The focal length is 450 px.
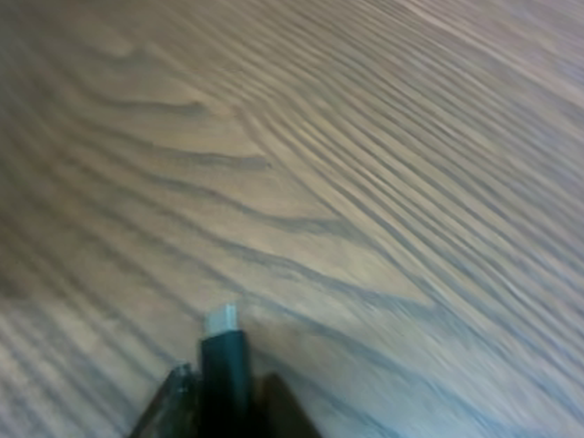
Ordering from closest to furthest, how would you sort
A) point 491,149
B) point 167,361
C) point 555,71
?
1. point 167,361
2. point 491,149
3. point 555,71

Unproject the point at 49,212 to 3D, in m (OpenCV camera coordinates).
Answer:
(-0.071, -0.002, 0.125)

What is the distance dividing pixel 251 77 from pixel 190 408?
12.0 cm

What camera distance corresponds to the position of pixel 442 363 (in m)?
0.113

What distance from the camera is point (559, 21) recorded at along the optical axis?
191mm

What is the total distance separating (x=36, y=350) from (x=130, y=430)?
0.031 metres

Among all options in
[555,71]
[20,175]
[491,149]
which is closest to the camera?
[20,175]

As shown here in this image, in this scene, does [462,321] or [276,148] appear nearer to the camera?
[462,321]

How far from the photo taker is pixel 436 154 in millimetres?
148

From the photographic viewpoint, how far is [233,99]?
15.4 cm

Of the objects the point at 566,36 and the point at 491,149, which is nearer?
the point at 491,149

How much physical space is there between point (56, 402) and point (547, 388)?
11.5 cm

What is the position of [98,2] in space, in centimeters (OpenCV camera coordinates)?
(-7.9, -8.9, 17.8)

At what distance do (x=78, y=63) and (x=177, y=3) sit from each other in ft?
0.162

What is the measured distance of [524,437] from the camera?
0.106 meters

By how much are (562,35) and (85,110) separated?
18.0cm

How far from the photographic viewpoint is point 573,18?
19.2 centimetres

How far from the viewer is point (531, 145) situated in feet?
0.505

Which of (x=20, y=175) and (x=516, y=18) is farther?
(x=516, y=18)

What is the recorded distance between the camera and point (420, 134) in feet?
0.501

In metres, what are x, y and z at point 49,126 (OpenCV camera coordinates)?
(-0.080, -0.031, 0.142)

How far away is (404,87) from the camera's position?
164 mm

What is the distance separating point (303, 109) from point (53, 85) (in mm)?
88
